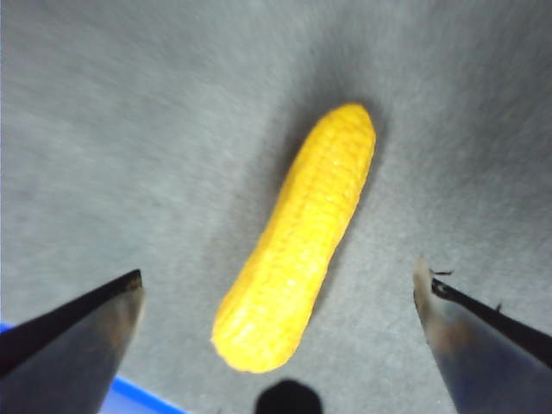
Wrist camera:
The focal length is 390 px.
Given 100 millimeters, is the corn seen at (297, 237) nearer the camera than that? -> no
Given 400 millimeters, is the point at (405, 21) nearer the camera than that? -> yes
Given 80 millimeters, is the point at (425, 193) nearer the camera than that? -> no
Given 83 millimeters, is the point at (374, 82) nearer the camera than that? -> no
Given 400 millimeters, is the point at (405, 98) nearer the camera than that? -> yes
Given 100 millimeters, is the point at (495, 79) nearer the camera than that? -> no
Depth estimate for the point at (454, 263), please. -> approx. 198 millimeters
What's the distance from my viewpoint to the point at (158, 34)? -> approx. 199 millimeters
